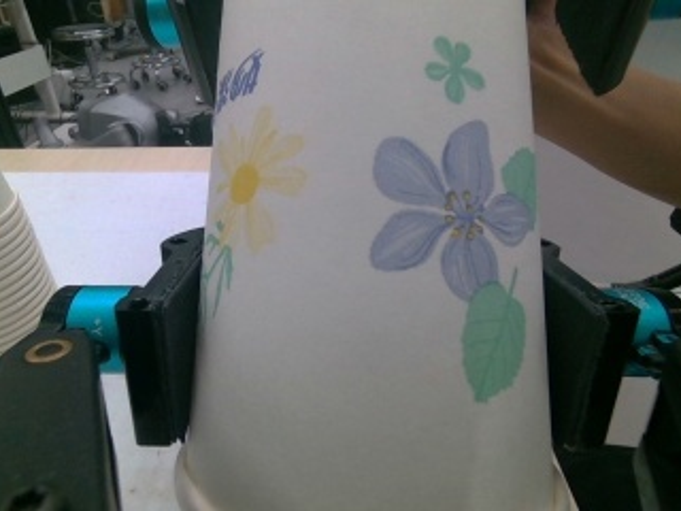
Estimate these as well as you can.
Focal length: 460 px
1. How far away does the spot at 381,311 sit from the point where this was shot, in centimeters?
Depth: 6.6cm.
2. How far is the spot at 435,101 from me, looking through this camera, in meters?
It's roughly 0.069m from the lens.
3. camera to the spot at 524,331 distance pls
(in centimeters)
Roughly 7.3cm.
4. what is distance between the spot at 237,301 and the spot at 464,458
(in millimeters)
About 41mm.
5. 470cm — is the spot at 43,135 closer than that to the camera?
Yes
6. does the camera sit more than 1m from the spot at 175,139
Yes
